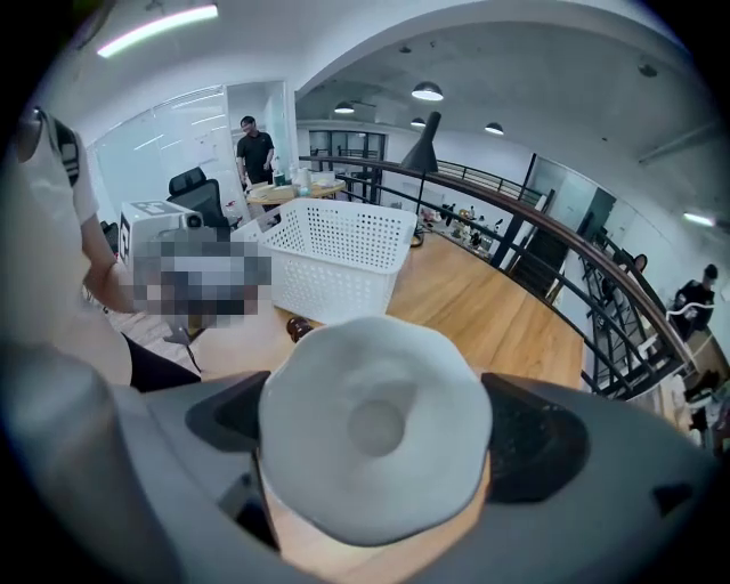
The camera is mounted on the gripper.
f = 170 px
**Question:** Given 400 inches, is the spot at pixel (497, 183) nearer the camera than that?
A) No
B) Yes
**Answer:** B) Yes

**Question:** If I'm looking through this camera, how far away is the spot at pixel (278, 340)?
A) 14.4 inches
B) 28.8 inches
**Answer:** A) 14.4 inches

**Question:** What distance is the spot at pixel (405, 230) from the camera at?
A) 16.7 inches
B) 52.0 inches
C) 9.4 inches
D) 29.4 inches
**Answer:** A) 16.7 inches

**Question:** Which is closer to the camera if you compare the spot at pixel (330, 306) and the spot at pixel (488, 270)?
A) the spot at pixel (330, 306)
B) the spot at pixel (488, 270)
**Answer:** A) the spot at pixel (330, 306)

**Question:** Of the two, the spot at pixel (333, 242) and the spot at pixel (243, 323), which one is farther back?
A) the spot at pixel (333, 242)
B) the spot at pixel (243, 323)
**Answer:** A) the spot at pixel (333, 242)

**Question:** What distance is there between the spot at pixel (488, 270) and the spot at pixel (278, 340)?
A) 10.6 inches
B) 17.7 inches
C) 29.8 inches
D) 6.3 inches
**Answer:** C) 29.8 inches

